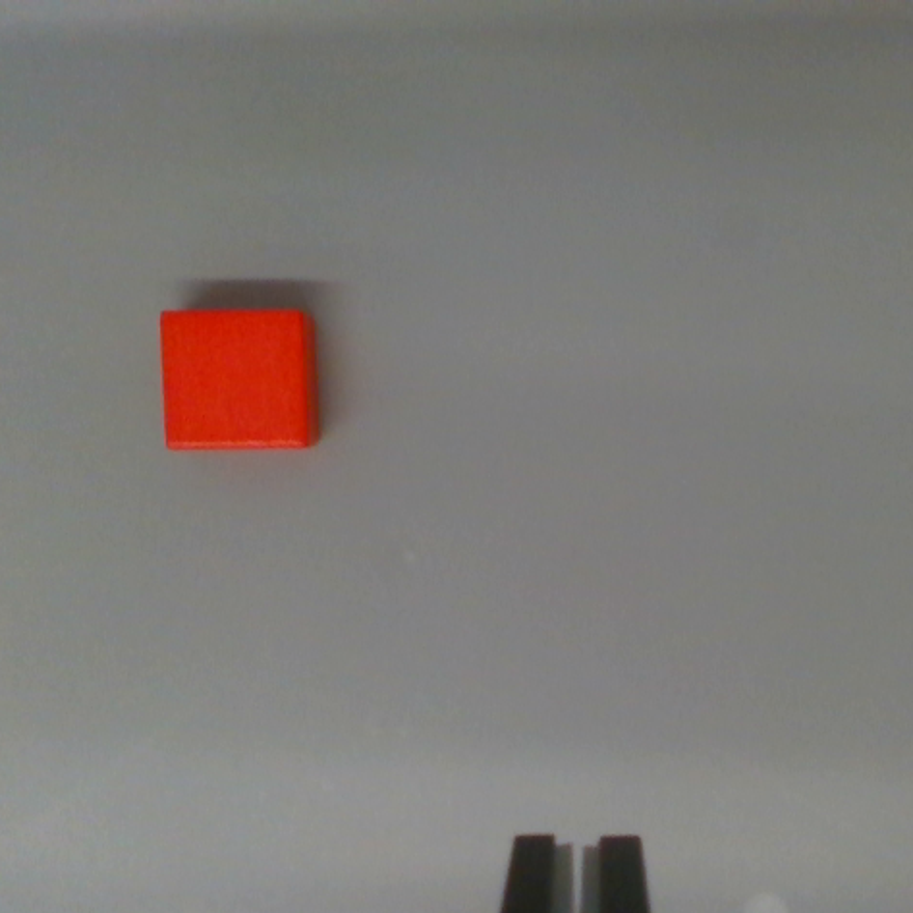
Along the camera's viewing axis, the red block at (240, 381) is 37.6 cm out.
